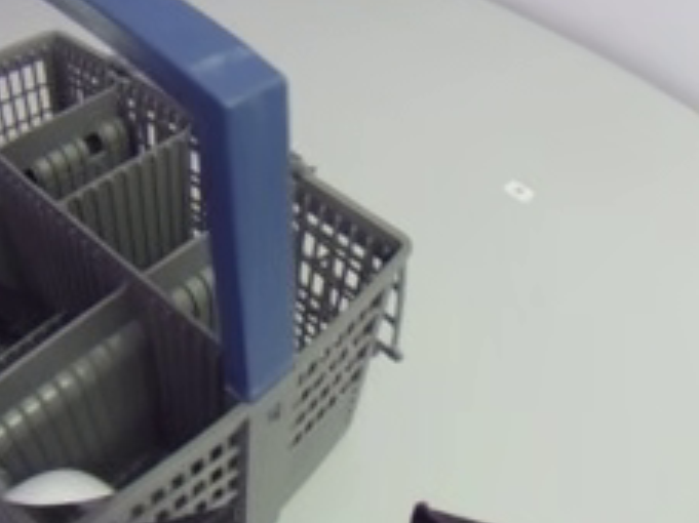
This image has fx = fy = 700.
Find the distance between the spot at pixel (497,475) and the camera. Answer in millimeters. 307 mm
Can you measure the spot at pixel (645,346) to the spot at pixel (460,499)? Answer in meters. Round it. 0.16 m
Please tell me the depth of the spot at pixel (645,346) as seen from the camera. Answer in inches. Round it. 15 in
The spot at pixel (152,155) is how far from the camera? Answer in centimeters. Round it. 27 cm
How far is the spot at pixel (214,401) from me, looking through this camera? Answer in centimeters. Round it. 22 cm
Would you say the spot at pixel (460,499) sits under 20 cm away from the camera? no
